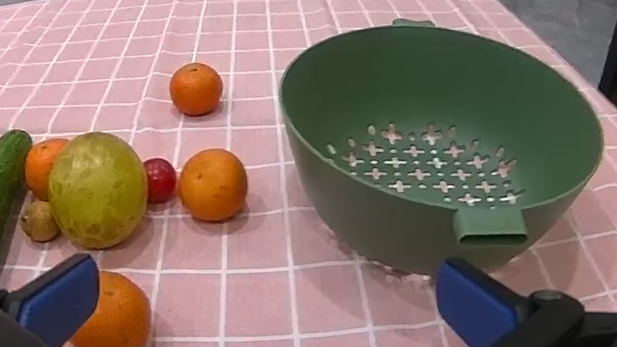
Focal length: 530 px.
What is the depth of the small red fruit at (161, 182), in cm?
34.6
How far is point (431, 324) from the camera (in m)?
0.26
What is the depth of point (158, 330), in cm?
26.4
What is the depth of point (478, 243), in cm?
20.8
